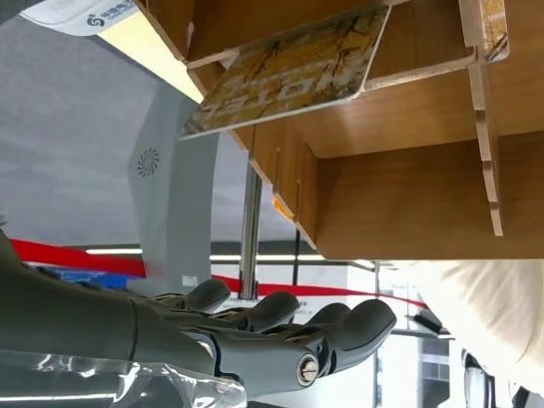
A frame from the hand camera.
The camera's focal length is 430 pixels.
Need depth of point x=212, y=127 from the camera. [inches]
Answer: 4.6
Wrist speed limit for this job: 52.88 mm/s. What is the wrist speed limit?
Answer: The wrist speed limit is 52.88 mm/s.
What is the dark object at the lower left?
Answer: It is a robot hand with dark fingers.
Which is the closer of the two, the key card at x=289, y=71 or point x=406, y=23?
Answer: key card at x=289, y=71
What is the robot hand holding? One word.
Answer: Nothing
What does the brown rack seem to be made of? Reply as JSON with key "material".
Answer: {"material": "wood"}
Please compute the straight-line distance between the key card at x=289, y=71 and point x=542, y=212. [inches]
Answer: 5.9
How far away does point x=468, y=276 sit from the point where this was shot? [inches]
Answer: 24.3
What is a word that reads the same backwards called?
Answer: It is called a palindrome.
